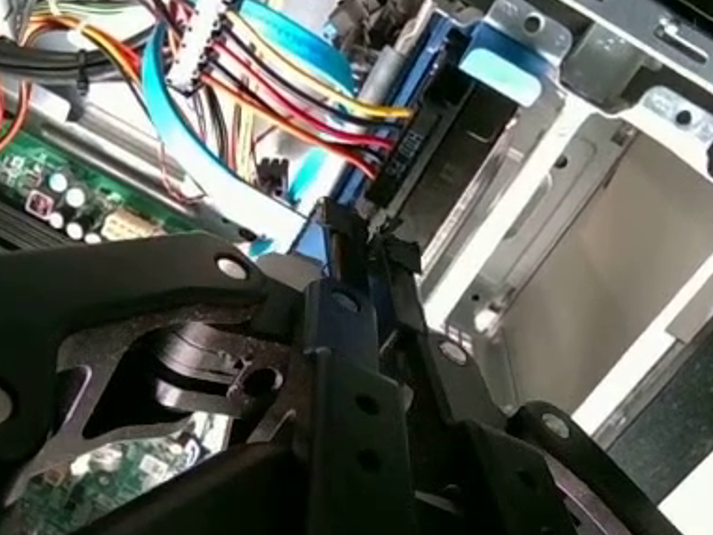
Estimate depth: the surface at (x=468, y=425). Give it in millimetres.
101 millimetres
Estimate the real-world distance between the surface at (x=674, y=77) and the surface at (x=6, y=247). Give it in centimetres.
29.6 centimetres
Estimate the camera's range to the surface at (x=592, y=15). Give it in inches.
5.6 inches
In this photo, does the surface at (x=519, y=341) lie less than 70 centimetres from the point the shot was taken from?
yep
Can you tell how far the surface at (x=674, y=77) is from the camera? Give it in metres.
0.155 metres
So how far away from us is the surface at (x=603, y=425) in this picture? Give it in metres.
0.172 metres
